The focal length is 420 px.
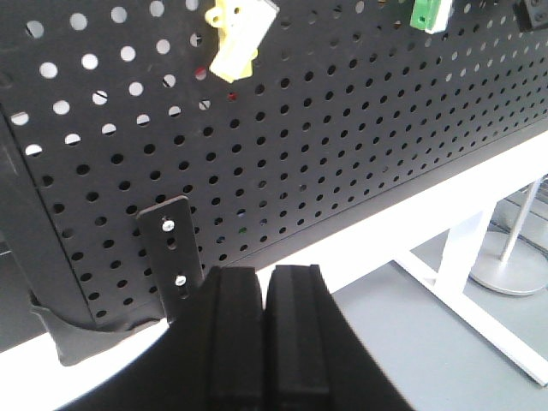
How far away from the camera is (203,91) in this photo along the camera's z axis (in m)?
0.21

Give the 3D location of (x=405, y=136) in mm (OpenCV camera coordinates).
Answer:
(106, -38, 316)

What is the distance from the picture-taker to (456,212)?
1.240 feet

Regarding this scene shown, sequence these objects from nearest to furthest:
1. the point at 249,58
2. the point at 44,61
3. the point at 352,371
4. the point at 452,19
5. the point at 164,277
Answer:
1. the point at 352,371
2. the point at 44,61
3. the point at 249,58
4. the point at 164,277
5. the point at 452,19

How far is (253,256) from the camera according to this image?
0.968ft

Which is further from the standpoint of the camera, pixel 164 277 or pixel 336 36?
pixel 164 277

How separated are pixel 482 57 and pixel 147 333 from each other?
1.013 ft

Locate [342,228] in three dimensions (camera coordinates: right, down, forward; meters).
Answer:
(0.063, 0.033, 0.339)

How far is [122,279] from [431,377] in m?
1.12

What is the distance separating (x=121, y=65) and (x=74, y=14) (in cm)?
2.6

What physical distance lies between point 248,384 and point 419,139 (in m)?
0.30

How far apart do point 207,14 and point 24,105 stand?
85mm

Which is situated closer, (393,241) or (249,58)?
(249,58)

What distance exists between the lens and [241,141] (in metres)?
0.24

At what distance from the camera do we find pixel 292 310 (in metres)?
0.09

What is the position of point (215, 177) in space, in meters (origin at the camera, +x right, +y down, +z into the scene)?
(-0.028, -0.005, 0.244)

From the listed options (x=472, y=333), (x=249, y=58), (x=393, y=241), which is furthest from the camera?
(x=472, y=333)

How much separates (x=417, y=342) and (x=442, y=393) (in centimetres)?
15.3

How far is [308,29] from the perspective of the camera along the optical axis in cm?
22.3

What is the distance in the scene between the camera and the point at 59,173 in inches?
7.58

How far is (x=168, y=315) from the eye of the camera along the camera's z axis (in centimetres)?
27.3

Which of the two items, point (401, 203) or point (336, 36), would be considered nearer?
point (336, 36)

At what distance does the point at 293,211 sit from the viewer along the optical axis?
292 mm
